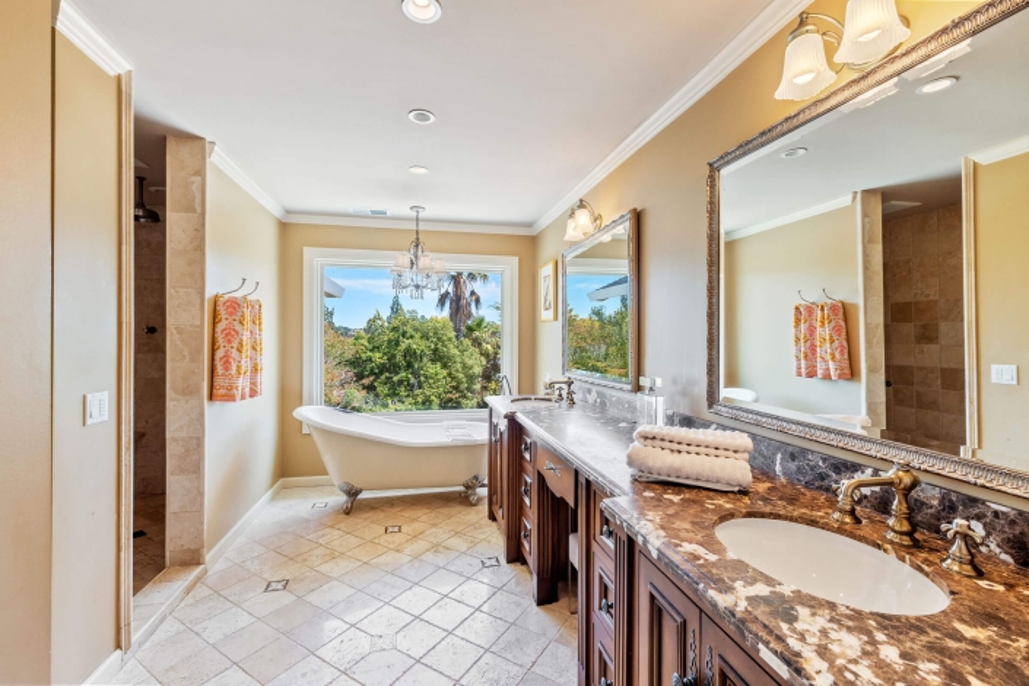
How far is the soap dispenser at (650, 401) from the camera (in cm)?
216.4
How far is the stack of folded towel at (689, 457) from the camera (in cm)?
128.8
